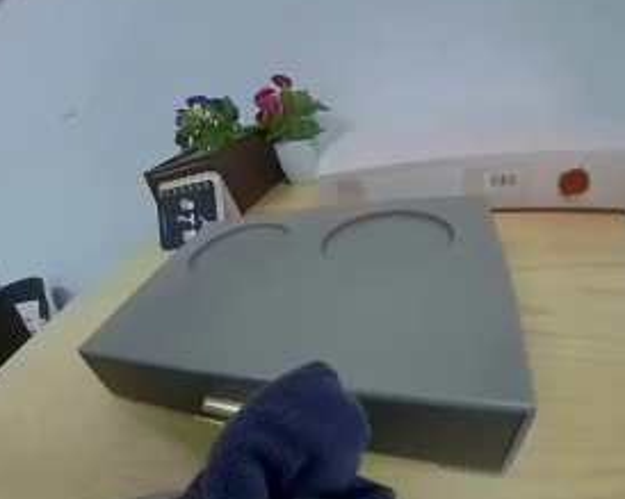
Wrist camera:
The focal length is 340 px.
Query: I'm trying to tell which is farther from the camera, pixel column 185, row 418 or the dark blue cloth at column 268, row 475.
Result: Pixel column 185, row 418.
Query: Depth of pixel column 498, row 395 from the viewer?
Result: Approx. 11.0 cm.
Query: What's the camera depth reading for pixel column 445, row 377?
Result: Approx. 12.2 cm.
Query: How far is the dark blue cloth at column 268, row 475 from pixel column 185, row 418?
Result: Approx. 12.1 cm.
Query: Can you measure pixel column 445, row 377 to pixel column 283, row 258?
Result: Approx. 13.4 cm.
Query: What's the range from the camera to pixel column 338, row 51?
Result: Approx. 51.2 cm.
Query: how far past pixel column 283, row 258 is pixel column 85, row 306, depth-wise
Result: Approx. 12.1 cm.
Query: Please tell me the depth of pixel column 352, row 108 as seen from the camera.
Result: Approx. 54.9 cm.
